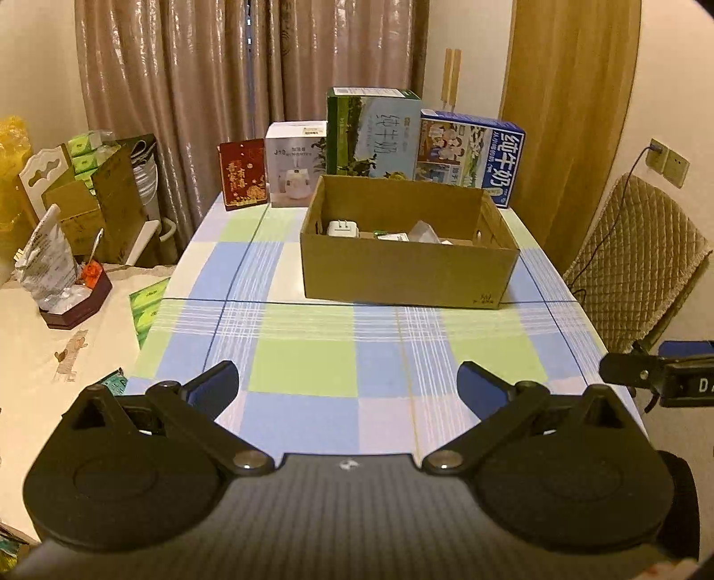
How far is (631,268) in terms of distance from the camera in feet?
2.398

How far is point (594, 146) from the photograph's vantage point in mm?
789

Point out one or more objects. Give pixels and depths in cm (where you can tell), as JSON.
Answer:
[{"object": "checked tablecloth", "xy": [304, 370], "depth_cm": 44.8}, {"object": "padded chair", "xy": [643, 263]}, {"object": "white plug adapter", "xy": [342, 230]}, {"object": "open cardboard box", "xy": [402, 272], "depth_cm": 49.9}, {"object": "green milk carton", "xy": [373, 134], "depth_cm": 66.9}, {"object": "blue milk carton", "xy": [469, 154], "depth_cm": 73.4}]

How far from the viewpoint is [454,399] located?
0.414m

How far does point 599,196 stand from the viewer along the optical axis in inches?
35.99

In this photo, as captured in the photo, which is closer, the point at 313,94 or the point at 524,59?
the point at 524,59

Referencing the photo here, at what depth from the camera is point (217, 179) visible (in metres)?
1.668

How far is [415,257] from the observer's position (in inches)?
18.78

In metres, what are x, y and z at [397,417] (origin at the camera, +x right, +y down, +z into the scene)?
(0.062, 0.171, 0.395)

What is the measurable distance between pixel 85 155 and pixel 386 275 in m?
1.389

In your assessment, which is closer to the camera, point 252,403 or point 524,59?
point 252,403

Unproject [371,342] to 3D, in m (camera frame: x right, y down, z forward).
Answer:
(0.033, 0.089, 0.491)

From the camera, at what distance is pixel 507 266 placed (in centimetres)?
47.8

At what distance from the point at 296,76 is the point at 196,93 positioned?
1.645 feet

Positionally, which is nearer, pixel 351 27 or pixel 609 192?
pixel 609 192

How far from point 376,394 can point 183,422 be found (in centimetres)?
37.7

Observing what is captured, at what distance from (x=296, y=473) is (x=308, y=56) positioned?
165.1 centimetres

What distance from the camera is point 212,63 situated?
1242mm
